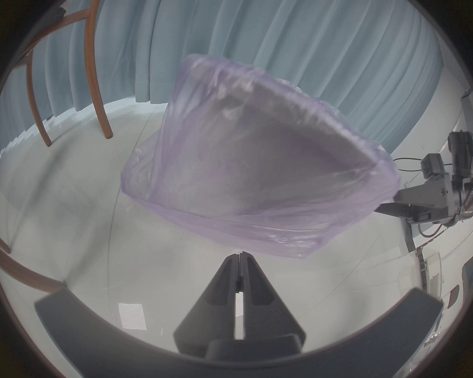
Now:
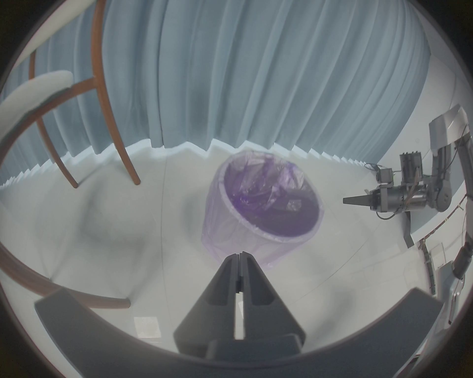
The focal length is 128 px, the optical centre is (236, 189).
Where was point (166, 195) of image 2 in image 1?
[138, 150]
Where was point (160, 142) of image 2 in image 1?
[145, 96]
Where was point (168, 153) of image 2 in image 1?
[154, 110]
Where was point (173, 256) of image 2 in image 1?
[127, 230]
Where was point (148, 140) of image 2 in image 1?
[134, 97]
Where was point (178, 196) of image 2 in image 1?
[153, 152]
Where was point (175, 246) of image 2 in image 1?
[133, 215]
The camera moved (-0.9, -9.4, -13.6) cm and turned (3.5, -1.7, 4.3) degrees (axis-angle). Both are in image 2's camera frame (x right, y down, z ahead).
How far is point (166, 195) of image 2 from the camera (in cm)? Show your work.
Same point in image 1: (138, 150)
Lens distortion: too large to triangulate
Depth ≈ 44.6 cm
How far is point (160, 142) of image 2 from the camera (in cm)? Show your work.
Same point in image 1: (145, 96)
Lens distortion: too large to triangulate
Depth ≈ 53.3 cm
